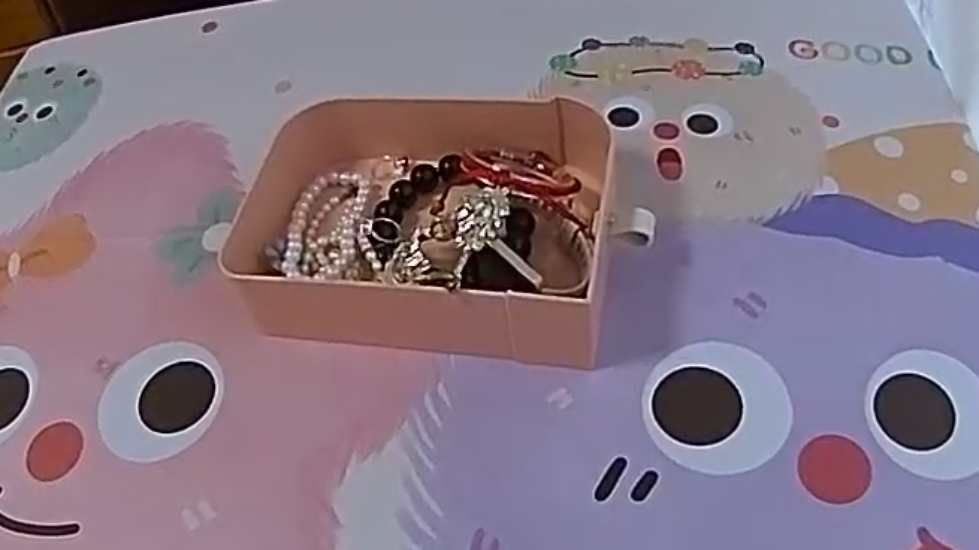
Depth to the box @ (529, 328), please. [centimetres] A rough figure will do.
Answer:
Roughly 39 cm.
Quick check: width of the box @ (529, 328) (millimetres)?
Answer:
183 mm wide.
